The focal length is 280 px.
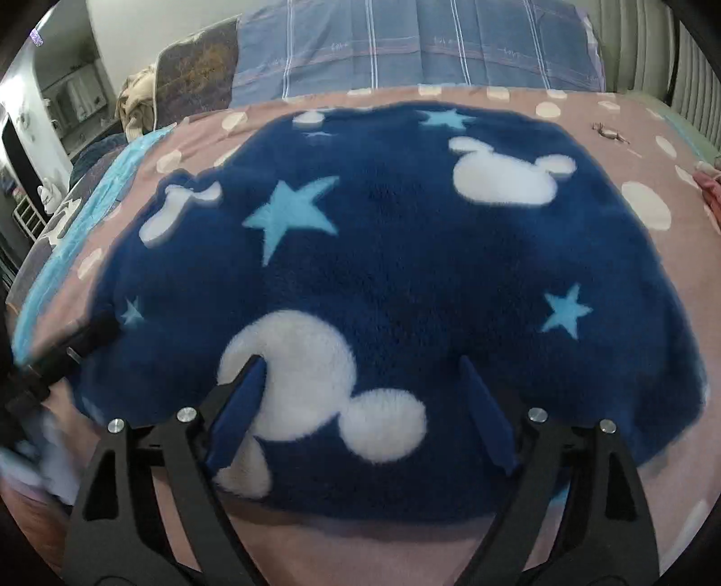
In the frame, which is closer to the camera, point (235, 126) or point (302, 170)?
point (302, 170)

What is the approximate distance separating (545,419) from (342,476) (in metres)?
0.070

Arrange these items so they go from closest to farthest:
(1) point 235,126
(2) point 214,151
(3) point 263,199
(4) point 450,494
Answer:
1. (4) point 450,494
2. (3) point 263,199
3. (2) point 214,151
4. (1) point 235,126

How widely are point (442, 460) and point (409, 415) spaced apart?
0.84 inches

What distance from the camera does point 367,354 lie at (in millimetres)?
101

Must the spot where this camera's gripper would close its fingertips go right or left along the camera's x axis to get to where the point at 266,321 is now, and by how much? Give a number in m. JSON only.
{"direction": "left", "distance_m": 0.042}

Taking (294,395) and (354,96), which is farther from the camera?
(354,96)

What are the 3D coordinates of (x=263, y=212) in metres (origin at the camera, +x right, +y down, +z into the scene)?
(-0.054, -0.041, 0.144)

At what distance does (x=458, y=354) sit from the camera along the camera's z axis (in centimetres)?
9.9

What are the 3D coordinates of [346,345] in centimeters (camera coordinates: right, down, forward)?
(-0.5, 2.2, 10.3)

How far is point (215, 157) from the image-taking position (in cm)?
37.1

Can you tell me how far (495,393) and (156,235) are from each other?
217 millimetres

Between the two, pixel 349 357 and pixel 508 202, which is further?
pixel 508 202

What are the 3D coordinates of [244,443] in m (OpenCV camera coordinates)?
(-0.046, 0.061, 0.089)

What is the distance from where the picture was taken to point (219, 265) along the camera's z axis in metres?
0.130

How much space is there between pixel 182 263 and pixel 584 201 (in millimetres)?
235

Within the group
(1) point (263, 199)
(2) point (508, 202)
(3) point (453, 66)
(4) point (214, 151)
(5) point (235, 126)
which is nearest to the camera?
(2) point (508, 202)

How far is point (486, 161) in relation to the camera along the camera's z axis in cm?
14.5

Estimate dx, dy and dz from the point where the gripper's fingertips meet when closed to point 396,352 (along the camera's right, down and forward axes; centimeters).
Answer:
(1.2, -1.2, -2.9)

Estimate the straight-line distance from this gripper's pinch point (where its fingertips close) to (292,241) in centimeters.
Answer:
6.8

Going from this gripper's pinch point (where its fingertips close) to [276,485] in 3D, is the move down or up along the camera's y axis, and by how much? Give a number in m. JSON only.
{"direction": "down", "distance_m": 0.039}

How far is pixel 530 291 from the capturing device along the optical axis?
0.103 meters

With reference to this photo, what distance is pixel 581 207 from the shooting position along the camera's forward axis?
0.114m

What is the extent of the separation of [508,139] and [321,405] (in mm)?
210

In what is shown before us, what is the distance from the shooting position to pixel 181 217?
157 millimetres

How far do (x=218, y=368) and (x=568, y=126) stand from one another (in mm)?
715

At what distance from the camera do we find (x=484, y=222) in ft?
0.401
